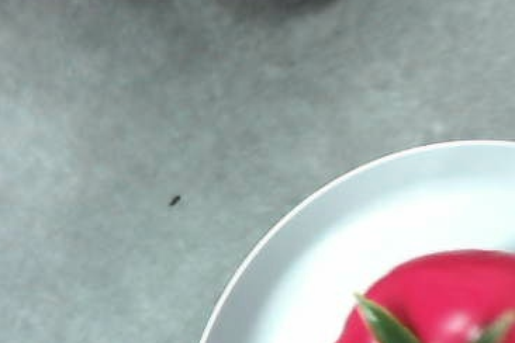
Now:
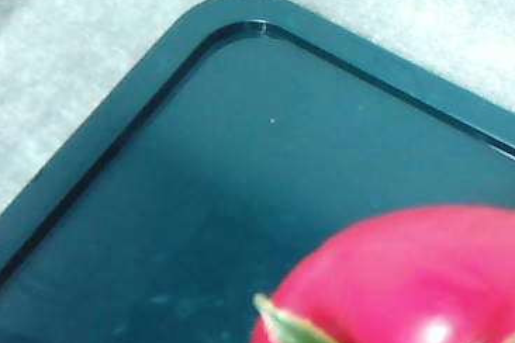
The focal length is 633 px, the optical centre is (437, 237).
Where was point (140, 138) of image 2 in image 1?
out of view
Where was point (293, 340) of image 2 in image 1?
moved
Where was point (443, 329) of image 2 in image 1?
moved
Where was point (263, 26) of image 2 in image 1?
out of view
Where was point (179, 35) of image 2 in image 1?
out of view
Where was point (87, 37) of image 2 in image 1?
out of view
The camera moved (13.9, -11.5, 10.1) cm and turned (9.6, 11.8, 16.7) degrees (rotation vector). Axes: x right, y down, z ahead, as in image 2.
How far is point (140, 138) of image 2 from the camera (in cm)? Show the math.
Same point in image 1: out of view, so can't triangulate
Depth ≈ 18.3 cm
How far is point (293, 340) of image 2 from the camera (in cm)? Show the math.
Same point in image 1: it moved, so can't triangulate
Depth ≈ 9.2 cm
